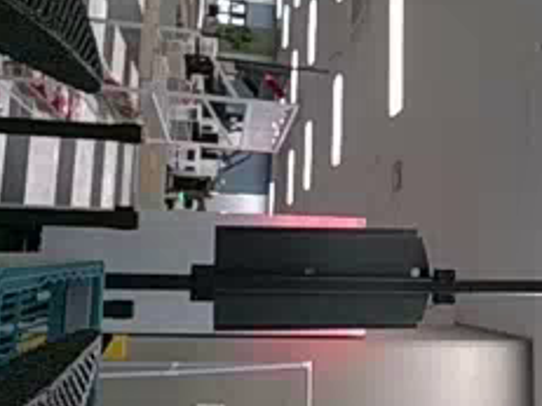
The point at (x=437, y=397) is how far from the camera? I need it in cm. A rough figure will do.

The distance from the camera to the point at (x=437, y=397) comes out to 232 centimeters.

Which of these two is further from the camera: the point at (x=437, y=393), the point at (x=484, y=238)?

Between the point at (x=437, y=393) and the point at (x=484, y=238), the greater distance from the camera belongs to the point at (x=484, y=238).

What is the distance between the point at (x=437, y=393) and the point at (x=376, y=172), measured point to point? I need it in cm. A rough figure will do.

distance from the point at (x=437, y=393) to the point at (x=376, y=172) is roughly 273 centimeters

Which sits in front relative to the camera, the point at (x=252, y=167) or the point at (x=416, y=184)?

Looking at the point at (x=252, y=167) and the point at (x=416, y=184), what sits nearer the lens is the point at (x=416, y=184).

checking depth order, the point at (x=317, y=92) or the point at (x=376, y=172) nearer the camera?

Out of the point at (x=317, y=92) and the point at (x=376, y=172), closest to the camera is the point at (x=376, y=172).

